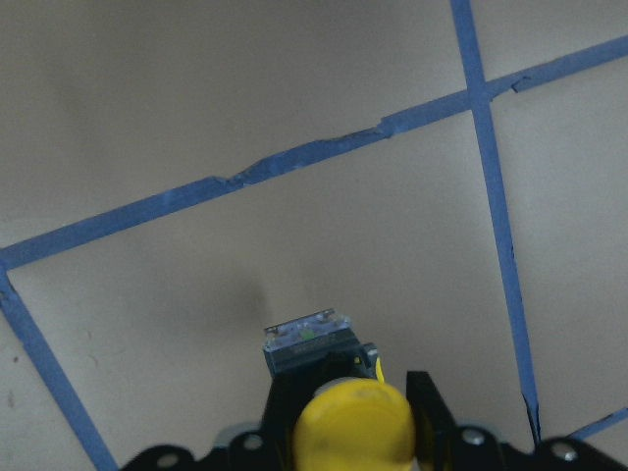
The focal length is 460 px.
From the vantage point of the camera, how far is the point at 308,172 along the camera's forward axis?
0.218 metres

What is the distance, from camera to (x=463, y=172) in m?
0.236

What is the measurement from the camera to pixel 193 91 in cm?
19.8

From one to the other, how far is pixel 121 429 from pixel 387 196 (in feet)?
0.592

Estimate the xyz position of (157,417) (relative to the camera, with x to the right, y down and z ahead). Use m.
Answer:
(-0.082, 0.094, 0.236)

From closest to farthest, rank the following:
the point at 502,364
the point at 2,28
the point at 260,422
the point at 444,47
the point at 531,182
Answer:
the point at 260,422
the point at 2,28
the point at 444,47
the point at 531,182
the point at 502,364

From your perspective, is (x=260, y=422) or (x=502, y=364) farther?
(x=502, y=364)

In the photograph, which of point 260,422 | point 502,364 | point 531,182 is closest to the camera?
point 260,422

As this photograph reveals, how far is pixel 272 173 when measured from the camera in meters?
0.214

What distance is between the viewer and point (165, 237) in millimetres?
212

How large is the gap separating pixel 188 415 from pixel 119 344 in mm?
54

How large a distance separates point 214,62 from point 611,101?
0.682 ft

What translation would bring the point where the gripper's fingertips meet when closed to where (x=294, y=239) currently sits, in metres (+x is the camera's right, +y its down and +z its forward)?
(-0.022, -0.055, 0.066)

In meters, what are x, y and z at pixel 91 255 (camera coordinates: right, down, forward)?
(-0.102, 0.009, 0.207)

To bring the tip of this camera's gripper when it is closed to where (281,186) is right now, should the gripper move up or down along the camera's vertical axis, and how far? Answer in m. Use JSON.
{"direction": "up", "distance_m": 0.081}

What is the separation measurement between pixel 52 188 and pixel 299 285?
120 mm

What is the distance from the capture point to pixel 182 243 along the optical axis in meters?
0.214

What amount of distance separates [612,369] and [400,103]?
231 millimetres

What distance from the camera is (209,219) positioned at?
21.4cm

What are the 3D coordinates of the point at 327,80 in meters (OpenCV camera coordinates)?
(0.005, -0.071, 0.208)

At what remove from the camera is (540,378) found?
28.7 centimetres

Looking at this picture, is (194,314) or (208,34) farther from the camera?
(194,314)

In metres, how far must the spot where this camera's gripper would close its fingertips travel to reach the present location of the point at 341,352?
0.018

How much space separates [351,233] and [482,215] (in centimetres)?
7.3

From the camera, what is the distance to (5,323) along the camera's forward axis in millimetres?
207

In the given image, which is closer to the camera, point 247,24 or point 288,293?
point 247,24

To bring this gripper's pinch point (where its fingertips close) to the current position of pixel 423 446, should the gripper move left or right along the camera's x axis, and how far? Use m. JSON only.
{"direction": "right", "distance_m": 0.020}
